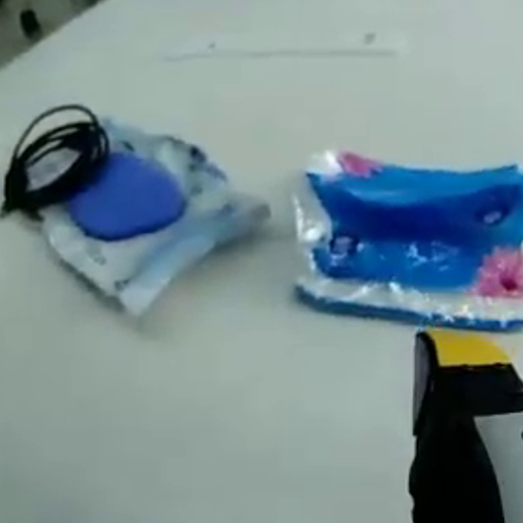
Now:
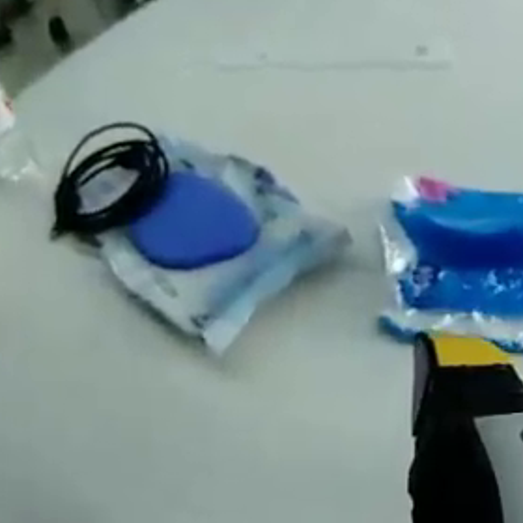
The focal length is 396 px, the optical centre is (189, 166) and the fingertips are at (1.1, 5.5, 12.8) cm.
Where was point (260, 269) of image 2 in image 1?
[181, 239]
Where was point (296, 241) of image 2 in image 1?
[218, 214]
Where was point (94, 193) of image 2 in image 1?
[40, 172]
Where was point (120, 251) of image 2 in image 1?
[58, 224]
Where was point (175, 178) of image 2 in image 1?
[115, 157]
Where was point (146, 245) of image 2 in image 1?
[82, 218]
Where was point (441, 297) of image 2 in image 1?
[359, 268]
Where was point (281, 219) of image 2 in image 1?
[205, 193]
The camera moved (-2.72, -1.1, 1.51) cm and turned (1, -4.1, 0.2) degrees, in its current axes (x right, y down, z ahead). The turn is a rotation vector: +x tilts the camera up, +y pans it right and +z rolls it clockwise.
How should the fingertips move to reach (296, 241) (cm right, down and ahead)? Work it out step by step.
Same point in image 1: (218, 214)
Lens distortion: too large to triangulate
Depth ≈ 22.1 cm
Right of the camera ≈ 6.2 cm
Down from the camera ≈ 4.4 cm
Offset = (right, down, depth) - fingertips = (6.2, 4.4, 22.1) - (1.1, 5.5, 12.8) = (5.1, -1.1, 9.3) cm
Would the fingertips close on that exact spot? no
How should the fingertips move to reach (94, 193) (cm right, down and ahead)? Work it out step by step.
Same point in image 1: (40, 172)
Lens distortion: too large to triangulate
Depth ≈ 33.8 cm
Right of the camera ≈ -8.3 cm
Down from the camera ≈ 2.3 cm
Offset = (right, down, depth) - fingertips = (-8.3, 2.3, 33.8) - (1.1, 5.5, 12.8) = (-9.4, -3.2, 21.0) cm
Would the fingertips close on that exact spot? no
